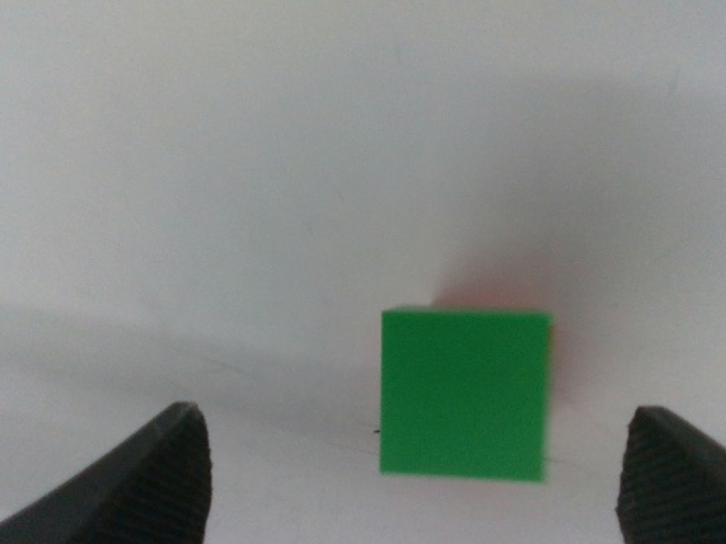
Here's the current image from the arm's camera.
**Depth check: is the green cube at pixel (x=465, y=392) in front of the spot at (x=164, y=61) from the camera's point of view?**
Yes.

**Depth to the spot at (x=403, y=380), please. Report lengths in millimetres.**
Around 218 mm.

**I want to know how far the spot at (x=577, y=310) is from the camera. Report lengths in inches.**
Around 11.9 in.

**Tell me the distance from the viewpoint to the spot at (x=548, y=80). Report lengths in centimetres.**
Around 30.0 cm.

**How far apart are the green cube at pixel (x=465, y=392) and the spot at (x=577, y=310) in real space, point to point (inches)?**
Around 4.3 in.

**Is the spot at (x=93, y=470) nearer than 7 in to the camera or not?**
Yes.

